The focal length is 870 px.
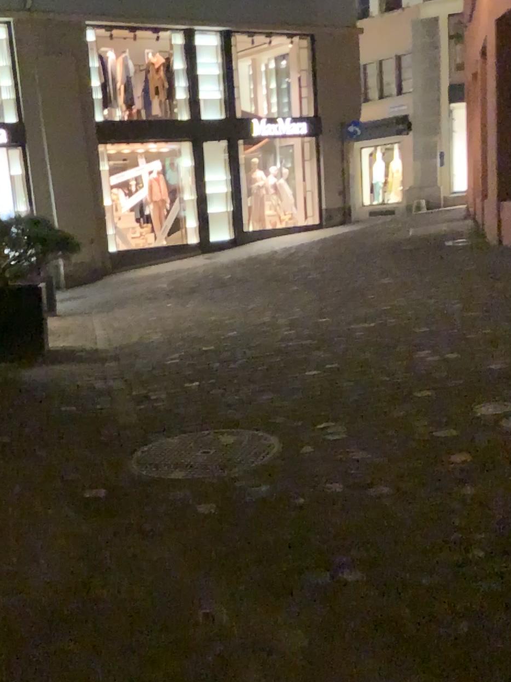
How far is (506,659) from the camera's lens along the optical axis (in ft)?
6.85

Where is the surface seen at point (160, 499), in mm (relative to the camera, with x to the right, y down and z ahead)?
(-370, 617, 3376)

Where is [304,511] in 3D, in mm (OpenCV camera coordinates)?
(177, 613, 3131)

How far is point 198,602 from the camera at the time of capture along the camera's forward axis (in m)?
2.53

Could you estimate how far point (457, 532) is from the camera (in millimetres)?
2811

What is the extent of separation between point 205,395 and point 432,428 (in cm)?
147

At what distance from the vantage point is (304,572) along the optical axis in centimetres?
265

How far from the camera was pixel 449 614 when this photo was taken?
7.58 ft

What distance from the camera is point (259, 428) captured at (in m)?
4.17

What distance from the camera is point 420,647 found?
2172mm

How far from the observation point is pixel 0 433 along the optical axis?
4287mm

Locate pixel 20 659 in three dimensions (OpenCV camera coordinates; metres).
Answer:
(-0.62, 0.84, 2.24)

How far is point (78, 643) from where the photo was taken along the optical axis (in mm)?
2320
